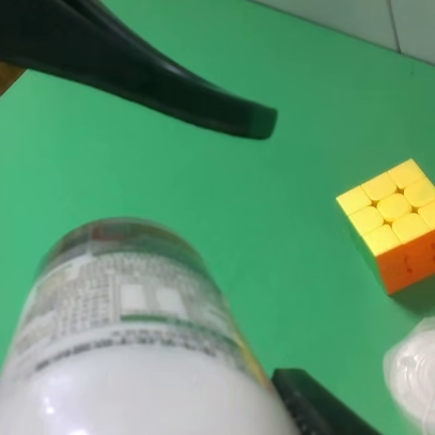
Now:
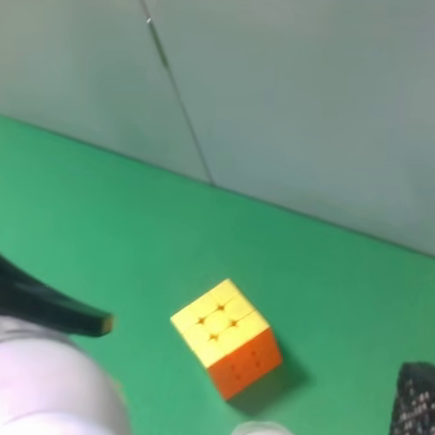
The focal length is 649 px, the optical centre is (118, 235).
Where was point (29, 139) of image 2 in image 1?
out of view
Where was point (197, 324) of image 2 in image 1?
[368, 206]
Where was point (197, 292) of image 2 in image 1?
[367, 174]
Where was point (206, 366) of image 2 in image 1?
[374, 254]
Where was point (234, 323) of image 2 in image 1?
[414, 209]
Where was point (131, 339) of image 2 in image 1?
[285, 220]
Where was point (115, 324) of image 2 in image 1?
[268, 203]
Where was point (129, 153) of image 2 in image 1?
[301, 13]
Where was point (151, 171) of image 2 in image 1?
[324, 35]
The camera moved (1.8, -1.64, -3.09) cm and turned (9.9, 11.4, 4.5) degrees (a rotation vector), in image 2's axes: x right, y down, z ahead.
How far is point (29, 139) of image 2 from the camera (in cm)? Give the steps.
Same point in image 1: out of view, so can't triangulate
Depth ≈ 74.0 cm
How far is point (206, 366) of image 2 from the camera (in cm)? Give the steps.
Same point in image 1: (374, 254)
Lens distortion: small
Corrected for the turn = (374, 254) rotated by (-9.9, -11.4, -4.5) degrees = (242, 349)
Disparity in x = 242 - 206 = 36 px
Pixels from centre = 242 - 118 = 124 px
Depth = (focal length * move right - pixels from centre * move ahead) / disparity = (649 * 1.8 - 124 * (-3.09)) / 36 = (1168.2 - (-383.16)) / 36 = 1551.36 / 36 = 43.1 cm
